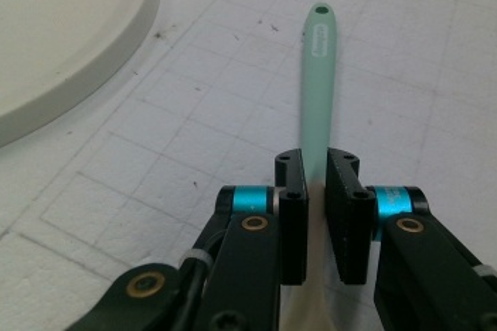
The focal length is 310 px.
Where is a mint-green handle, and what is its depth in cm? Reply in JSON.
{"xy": [320, 27], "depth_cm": 15.9}
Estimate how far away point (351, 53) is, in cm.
15.5
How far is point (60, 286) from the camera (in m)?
0.097
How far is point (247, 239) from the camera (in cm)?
6.3
